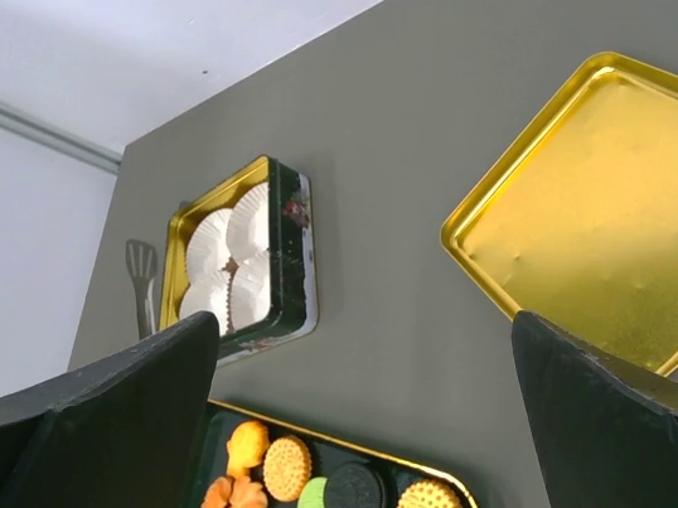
- Range to the tray @ <624, 222> (cm)?
- About 29.8 cm
- What's the distance to the orange cookie @ <289, 464> from the camera position (cm)?
- About 39.0 cm
- In which lateral direction, left or right, does the orange cookie @ <289, 464> sit relative to the gripper?
- Left
- what's the side-to-side gap from the fingers to the tray @ <624, 222>
Answer in cm.
- Right 15.4 cm
